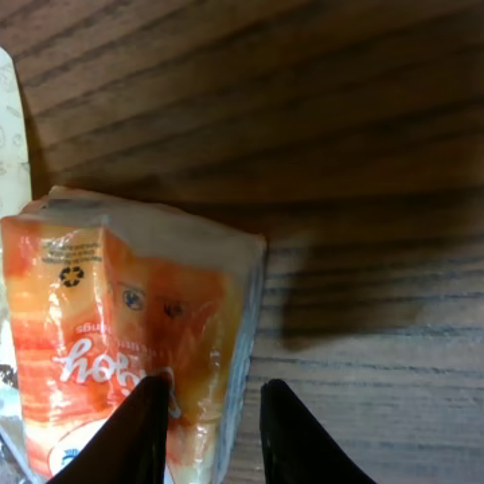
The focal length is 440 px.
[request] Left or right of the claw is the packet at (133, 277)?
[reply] left
